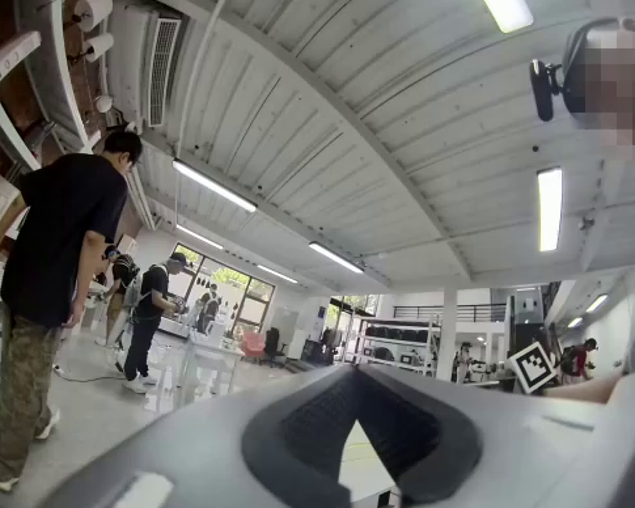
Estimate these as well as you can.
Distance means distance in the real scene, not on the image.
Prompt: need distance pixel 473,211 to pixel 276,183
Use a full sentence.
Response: The estimated distance from pixel 276,183 to pixel 473,211 is 2.60 metres.

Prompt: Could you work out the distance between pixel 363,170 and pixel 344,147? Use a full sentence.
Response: The distance of pixel 363,170 from pixel 344,147 is about 0.34 metres.

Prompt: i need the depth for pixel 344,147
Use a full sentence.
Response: The estimated depth of pixel 344,147 from the camera is 1.87 metres.

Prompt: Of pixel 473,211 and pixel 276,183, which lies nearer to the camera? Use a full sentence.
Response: Of pixel 473,211 and pixel 276,183, the one in front from the camera's view is pixel 473,211.

